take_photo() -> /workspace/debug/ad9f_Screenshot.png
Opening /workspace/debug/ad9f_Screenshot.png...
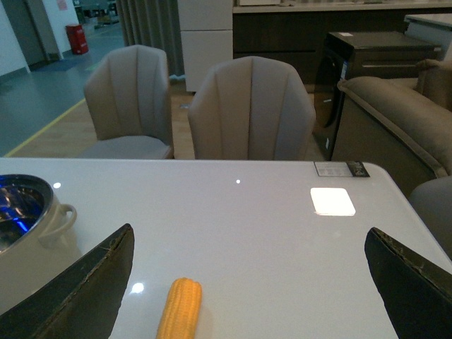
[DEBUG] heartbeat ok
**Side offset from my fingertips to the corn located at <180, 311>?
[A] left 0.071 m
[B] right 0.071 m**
[A] left 0.071 m

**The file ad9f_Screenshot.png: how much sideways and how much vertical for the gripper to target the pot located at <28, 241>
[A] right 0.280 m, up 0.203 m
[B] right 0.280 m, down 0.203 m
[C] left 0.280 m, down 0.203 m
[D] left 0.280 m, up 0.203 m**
[C] left 0.280 m, down 0.203 m

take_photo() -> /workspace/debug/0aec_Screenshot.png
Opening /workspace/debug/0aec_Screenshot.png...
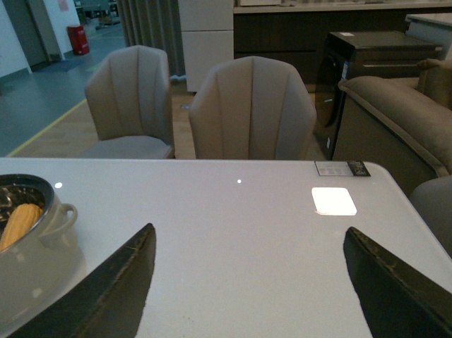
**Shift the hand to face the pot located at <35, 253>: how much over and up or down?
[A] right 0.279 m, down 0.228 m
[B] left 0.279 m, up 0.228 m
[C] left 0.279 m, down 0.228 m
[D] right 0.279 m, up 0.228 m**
[C] left 0.279 m, down 0.228 m

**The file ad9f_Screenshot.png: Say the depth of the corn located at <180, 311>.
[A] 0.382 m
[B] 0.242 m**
[A] 0.382 m

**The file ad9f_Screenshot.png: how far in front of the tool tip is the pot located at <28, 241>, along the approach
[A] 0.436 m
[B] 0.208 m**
[B] 0.208 m

